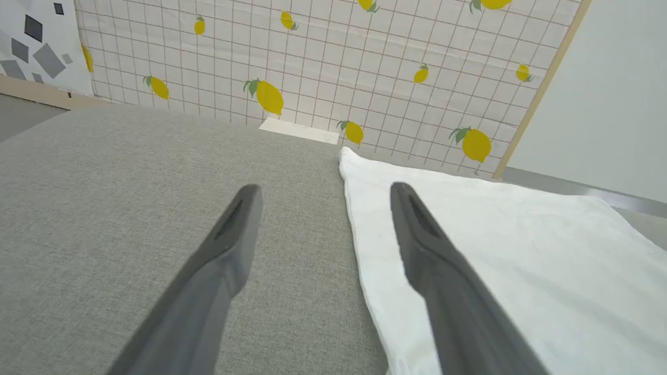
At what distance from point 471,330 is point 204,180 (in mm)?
301

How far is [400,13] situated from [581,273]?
688 millimetres

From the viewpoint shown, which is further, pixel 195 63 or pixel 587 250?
pixel 195 63

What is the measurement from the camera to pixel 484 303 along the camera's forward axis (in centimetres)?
8.2

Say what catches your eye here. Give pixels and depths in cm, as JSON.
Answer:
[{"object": "white cloth", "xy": [524, 263], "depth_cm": 30.8}]

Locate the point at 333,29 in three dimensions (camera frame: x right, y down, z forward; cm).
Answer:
(0.0, -40.0, 82.2)

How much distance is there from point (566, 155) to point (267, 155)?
1118 mm

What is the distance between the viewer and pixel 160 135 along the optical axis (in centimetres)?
38.3

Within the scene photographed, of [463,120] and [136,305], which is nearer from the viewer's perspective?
[136,305]

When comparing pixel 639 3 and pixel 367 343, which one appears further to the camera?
pixel 639 3

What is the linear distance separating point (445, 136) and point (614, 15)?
1.800ft

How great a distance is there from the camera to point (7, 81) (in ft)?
3.38

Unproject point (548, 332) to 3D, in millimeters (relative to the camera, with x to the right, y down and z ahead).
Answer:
(156, 106, 250)

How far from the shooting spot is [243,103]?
3.178 ft

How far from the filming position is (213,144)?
389 millimetres

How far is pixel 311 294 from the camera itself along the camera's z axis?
242 millimetres

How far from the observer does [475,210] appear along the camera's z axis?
14.36 inches

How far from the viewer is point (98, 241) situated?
0.24 metres
